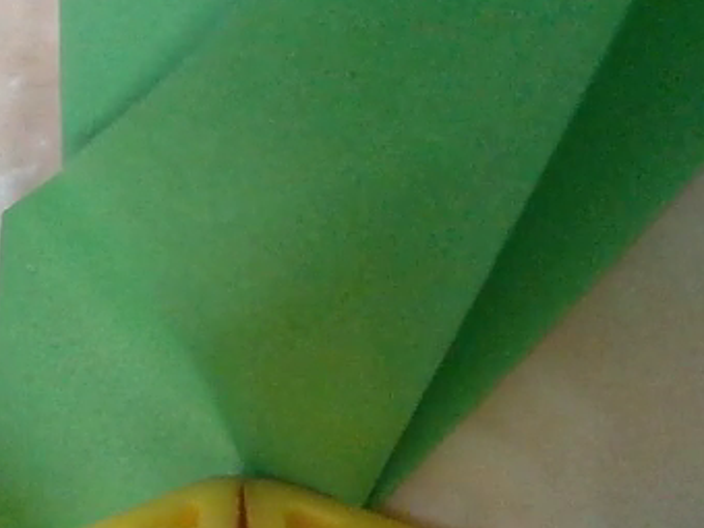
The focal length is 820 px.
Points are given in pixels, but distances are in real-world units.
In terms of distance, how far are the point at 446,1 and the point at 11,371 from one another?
0.251 ft

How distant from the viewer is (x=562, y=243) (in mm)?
67

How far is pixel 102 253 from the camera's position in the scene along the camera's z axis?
0.093 metres

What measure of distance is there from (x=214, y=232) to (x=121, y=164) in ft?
0.049

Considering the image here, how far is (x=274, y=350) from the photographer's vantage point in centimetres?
8.4

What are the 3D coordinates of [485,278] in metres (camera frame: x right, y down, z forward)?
(0.011, 0.001, 0.070)

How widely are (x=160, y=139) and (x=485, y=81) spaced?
0.120 feet

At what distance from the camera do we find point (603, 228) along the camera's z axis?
6.4 centimetres

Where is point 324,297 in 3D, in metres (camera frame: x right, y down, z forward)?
(-0.003, 0.003, 0.080)

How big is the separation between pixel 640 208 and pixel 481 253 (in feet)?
0.044

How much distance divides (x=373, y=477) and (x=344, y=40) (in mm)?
43

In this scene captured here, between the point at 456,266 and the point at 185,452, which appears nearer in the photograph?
the point at 456,266

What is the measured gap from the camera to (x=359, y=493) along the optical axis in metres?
0.086

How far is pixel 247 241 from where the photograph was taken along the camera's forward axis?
82 mm

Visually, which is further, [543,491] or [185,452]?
[185,452]

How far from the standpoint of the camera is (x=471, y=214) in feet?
0.228

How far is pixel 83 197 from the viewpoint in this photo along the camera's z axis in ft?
0.303

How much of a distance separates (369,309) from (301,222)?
1.0 centimetres

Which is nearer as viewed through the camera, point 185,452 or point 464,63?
point 464,63

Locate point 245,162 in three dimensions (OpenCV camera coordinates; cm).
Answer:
(-1.1, -1.0, 7.9)

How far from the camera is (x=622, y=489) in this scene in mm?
69
